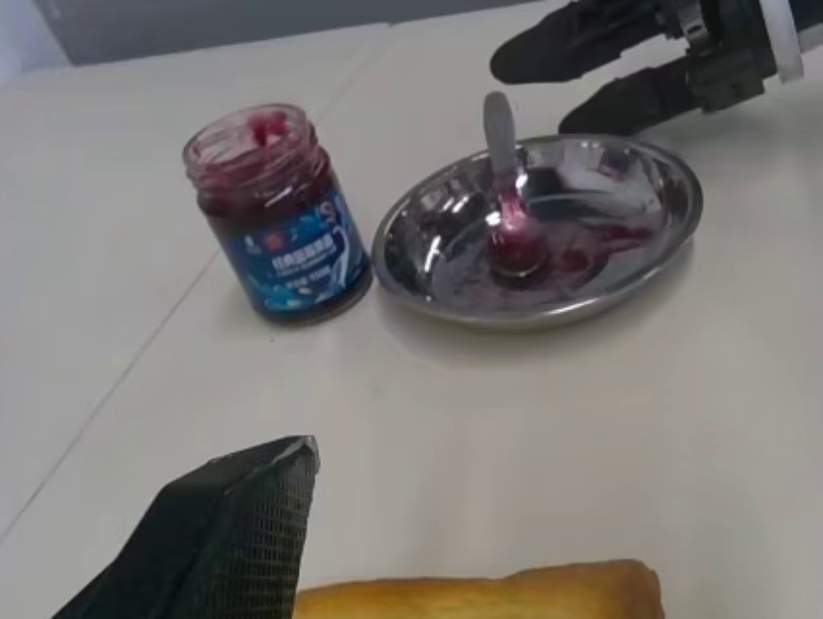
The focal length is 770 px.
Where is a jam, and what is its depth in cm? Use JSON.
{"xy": [259, 171], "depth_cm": 28.7}
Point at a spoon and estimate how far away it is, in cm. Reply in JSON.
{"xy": [518, 242], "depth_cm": 32.8}
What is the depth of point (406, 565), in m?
0.236
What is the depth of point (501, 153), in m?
0.343
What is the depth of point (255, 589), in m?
0.079
